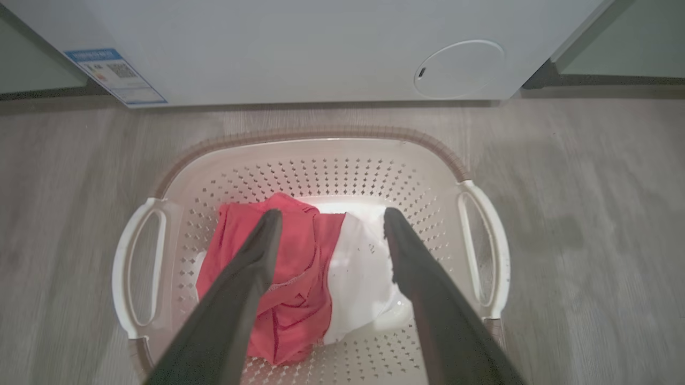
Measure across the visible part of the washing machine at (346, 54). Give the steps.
Physical size ≈ 63.8 cm
Edge pixels: (61, 54), (562, 54)
Apparent size = 562 - 61 = 501 px
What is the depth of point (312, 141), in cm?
27.7
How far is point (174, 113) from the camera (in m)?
0.474
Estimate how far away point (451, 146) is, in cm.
43.9
